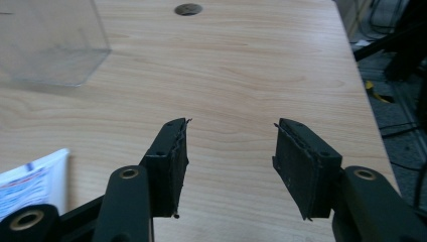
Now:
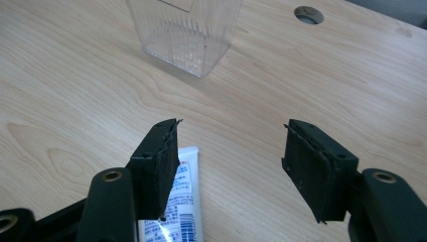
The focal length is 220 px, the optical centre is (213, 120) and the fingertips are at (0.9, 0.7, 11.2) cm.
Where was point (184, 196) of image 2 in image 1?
[35, 200]
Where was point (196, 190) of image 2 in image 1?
[60, 192]
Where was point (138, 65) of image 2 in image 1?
[5, 94]
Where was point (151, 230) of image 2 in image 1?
out of view
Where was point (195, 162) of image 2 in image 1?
[62, 165]
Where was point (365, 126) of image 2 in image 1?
[251, 79]
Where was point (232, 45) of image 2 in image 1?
[112, 51]
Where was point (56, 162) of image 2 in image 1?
out of view
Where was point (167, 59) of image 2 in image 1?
[40, 81]
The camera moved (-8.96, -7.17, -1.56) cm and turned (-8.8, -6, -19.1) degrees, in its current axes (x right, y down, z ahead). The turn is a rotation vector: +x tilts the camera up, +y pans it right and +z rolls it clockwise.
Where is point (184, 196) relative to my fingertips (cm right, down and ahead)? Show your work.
Match in image 1: (35, 200)
Lens distortion: small
Without the rotation = (35, 200) rotated by (8.8, 6, 19.1) degrees = (64, 107)
Parallax in x = 64 − 184 = -120 px
Pixels from centre = 64 − 213 = -149 px
Depth = (focal length × move right − pixels from centre × move ahead) / parallax = (220 × (-8.96) − (-149) × (-1.56)) / (-120) = (-1971.2 − 232.44) / (-120) = -2203.64 / (-120) = 18.4 cm
Right of the camera = (x − centre x) × depth / focal length = (184 − 213) × 18.4 / 220 = -2.4 cm
Down from the camera = (y − centre y) × depth / focal length = (196 − 120) × 18.4 / 220 = 6.4 cm
From the fingertips = (right, down, depth) − fingertips = (-2.4, 6.4, 18.4) − (0.9, 0.7, 11.2) = (-3.3, 5.7, 7.2) cm
Between the fingers? no
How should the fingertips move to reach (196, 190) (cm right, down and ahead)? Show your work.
Match in image 1: (60, 192)
Lens distortion: small
Without the rotation = (60, 192) rotated by (8.8, 6, 19.1) degrees = (86, 108)
Parallax in x = 86 − 196 = -110 px
Pixels from centre = 86 − 213 = -127 px
Depth = (focal length × move right − pixels from centre × move ahead) / parallax = (220 × (-8.96) − (-127) × (-1.56)) / (-110) = (-1971.2 − 198.12) / (-110) = -2169.32 / (-110) = 19.7 cm
Right of the camera = (x − centre x) × depth / focal length = (196 − 213) × 19.7 / 220 = -1.5 cm
Down from the camera = (y − centre y) × depth / focal length = (190 − 120) × 19.7 / 220 = 6.3 cm
From the fingertips = (right, down, depth) − fingertips = (-1.5, 6.3, 19.7) − (0.9, 0.7, 11.2) = (-2.4, 5.6, 8.5) cm
Between the fingers? no
